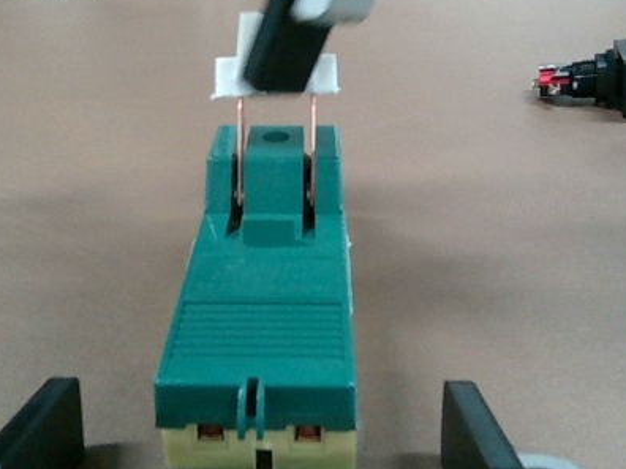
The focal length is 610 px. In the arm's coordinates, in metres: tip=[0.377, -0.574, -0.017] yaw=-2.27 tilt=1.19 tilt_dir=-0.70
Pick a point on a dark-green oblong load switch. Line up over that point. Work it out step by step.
Dark-green oblong load switch: pixel (258, 319)
Going straight down, the gripper lands at: (260, 416)
Error right in the picture ≈ 0.000 m
Error up in the picture ≈ -0.004 m
Picture right, in the arm's axes = (cos(yaw), sin(yaw)) = (cos(-2.27), sin(-2.27)) = (-0.644, -0.765)
Picture up, in the arm's axes = (-sin(yaw), cos(yaw)) = (0.765, -0.644)
Move = error right * picture right + error up * picture up = 0.000 * (-0.644, -0.765) + (-0.004) * (0.765, -0.644) = (-0.003, 0.003) m
Goal = tip + move = (0.377, -0.574) + (-0.003, 0.003) = (0.374, -0.571) m
Distance to move = sqrt((-0.003)^2 + 0.003^2) = 0.004 m
Already lined up (within 0.02 m)? 0.004 < 0.02, so yes
